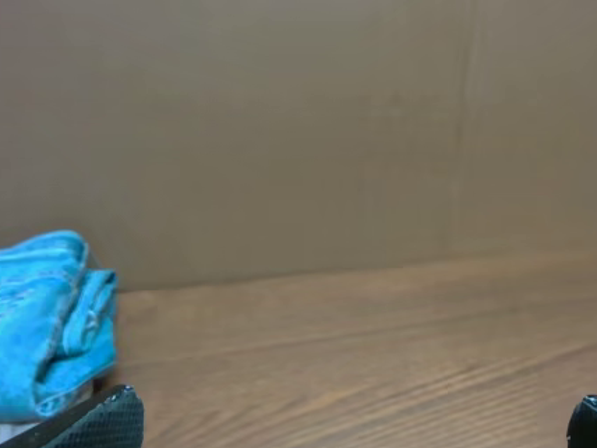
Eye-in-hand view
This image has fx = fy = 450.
Is the denim near x=13, y=304 to the gripper's left or to its right?
=> left
What forward distance along the tool axis separates the fingertips from the denim near x=13, y=304? A rough figure will do.
=> 11 inches
